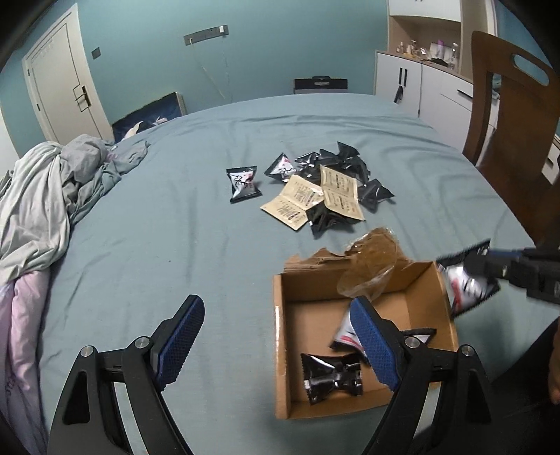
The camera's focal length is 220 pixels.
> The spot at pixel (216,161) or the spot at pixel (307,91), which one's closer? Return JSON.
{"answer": "spot at pixel (216,161)"}
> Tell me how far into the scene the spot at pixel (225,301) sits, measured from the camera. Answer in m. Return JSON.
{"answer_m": 0.26}
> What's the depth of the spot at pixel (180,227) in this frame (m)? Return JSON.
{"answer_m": 0.35}
